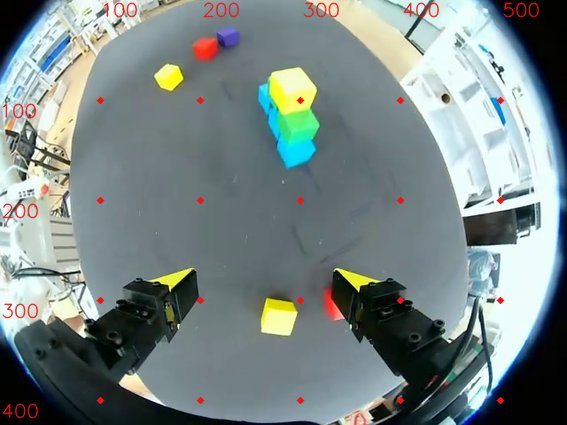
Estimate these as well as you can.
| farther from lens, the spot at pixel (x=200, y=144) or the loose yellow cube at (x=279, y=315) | The spot at pixel (x=200, y=144) |
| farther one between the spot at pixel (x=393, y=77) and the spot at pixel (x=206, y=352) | The spot at pixel (x=393, y=77) |
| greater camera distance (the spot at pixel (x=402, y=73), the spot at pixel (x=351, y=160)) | The spot at pixel (x=402, y=73) |
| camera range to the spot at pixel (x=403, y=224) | 21 centimeters |
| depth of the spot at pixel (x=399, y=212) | 22 centimeters |
